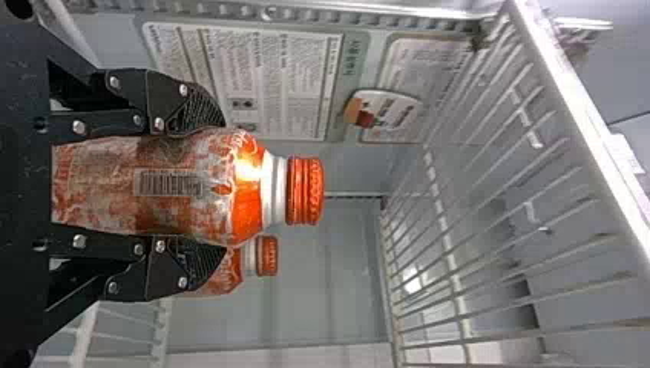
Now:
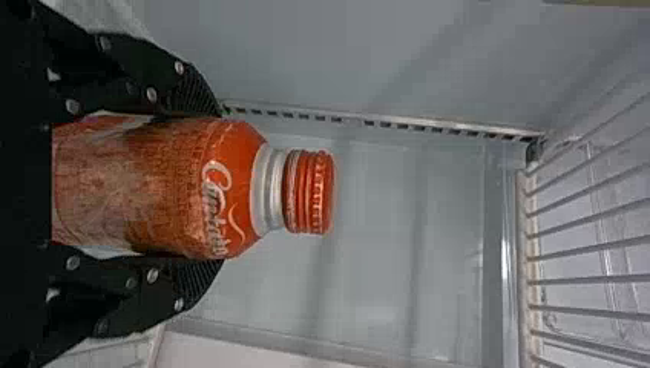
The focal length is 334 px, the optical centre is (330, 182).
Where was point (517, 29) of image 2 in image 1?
[353, 151]
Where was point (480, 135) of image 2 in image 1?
[354, 198]
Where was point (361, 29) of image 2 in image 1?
[280, 154]
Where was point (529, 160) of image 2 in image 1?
[382, 209]
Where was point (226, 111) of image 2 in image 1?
hidden
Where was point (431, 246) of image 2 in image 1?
[336, 267]
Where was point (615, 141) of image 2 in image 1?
[406, 197]
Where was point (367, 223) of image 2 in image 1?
[295, 259]
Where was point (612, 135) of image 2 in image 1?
[405, 194]
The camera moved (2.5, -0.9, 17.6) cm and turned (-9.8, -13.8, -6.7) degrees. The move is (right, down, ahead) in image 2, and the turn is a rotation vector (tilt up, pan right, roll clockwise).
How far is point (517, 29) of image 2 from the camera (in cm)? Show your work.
Match in image 1: (353, 151)
Lens distortion: small
Corrected for the turn = (353, 151) rotated by (9.8, 13.8, 6.7) degrees = (446, 97)
Parallax in x = 446 - 517 = -71 px
Pixels from centre = 446 - 330 = 116 px
Depth = (focal length * move right - pixels from centre * move ahead) / parallax = (334 * 2.5 - 116 * 17.6) / (-71) = (835 - 2041.6) / (-71) = -1206.6 / (-71) = 17.0 cm
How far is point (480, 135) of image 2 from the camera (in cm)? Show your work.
Match in image 1: (354, 198)
Lens distortion: small
Corrected for the turn = (354, 198) rotated by (9.8, 13.8, 6.7) degrees = (440, 148)
Parallax in x = 440 - 480 = -40 px
Pixels from centre = 440 - 330 = 110 px
Depth = (focal length * move right - pixels from centre * move ahead) / parallax = (334 * 2.5 - 110 * 17.6) / (-40) = (835 - 1936) / (-40) = -1101 / (-40) = 27.5 cm
